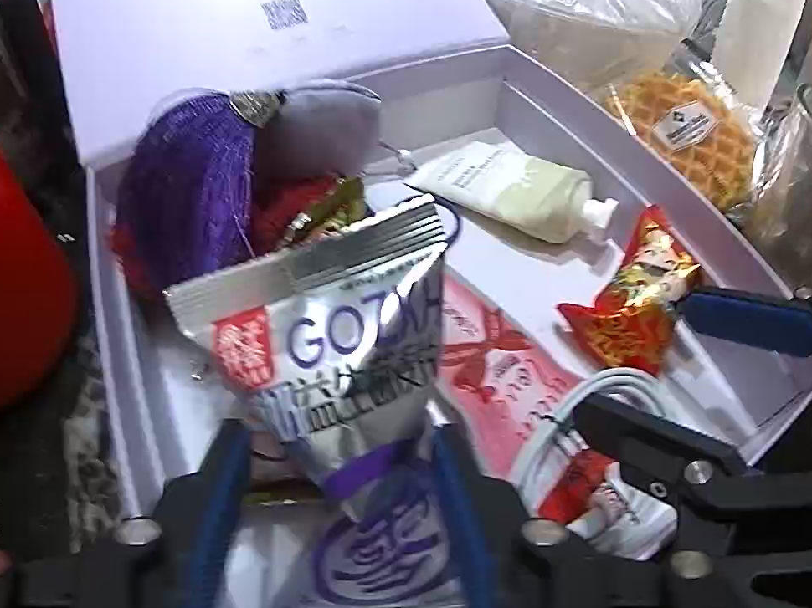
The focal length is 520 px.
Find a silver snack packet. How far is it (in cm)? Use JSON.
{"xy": [326, 333], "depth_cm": 11.3}
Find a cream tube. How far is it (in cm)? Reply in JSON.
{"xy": [548, 201], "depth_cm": 21.1}
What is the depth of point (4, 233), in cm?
17.1
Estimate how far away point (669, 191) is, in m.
0.179
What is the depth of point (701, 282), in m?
0.162
